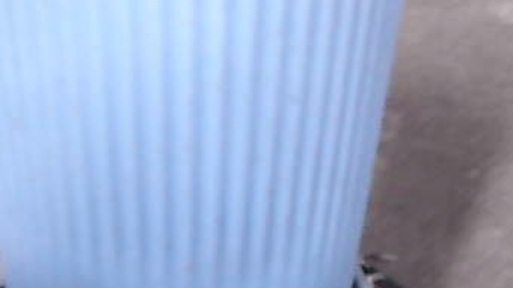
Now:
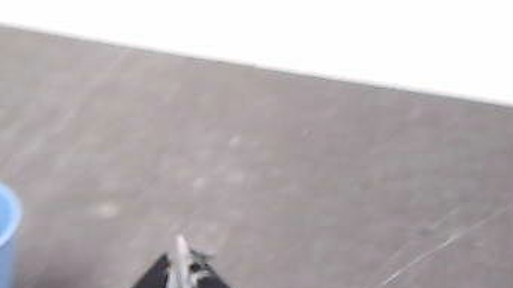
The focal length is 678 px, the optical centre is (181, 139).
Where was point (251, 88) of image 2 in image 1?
out of view
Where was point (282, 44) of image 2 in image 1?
out of view
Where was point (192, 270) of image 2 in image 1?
on the gripper
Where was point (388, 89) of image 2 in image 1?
out of view
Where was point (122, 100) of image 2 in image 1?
out of view
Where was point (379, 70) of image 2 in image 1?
out of view
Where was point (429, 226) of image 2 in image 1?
out of view
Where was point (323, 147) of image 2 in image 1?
out of view
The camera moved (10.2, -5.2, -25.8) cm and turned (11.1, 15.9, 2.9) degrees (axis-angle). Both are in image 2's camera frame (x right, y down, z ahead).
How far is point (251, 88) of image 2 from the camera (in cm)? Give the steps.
Same point in image 1: out of view, so can't triangulate
Estimated depth ≈ 73.6 cm
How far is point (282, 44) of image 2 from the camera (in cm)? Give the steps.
Same point in image 1: out of view, so can't triangulate
Estimated depth ≈ 76.7 cm
